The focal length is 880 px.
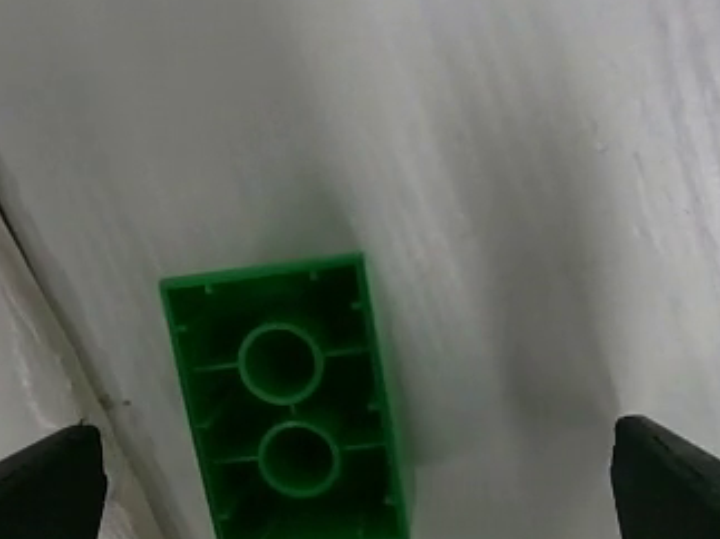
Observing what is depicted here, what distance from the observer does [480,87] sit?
14.3cm

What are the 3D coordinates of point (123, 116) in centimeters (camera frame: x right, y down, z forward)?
(-4.0, -2.5, 15.1)

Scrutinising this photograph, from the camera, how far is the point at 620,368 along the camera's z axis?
150mm

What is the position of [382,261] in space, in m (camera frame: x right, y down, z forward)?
(0.004, -0.001, 0.151)

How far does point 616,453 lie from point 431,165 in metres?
0.056

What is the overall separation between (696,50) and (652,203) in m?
0.025

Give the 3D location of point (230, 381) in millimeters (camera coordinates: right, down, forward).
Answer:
(-20, 18, 140)

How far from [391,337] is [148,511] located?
59mm

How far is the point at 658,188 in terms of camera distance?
0.143 metres

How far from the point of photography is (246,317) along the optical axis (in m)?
0.136

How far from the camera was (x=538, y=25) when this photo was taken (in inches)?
5.49

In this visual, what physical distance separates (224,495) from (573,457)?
0.062 m

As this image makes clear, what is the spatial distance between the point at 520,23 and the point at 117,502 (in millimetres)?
112

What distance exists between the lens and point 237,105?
0.487ft

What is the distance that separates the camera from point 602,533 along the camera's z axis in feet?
0.518

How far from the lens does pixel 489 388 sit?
0.154 m

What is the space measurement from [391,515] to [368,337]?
3.0 centimetres

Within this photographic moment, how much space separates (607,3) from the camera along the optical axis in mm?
137
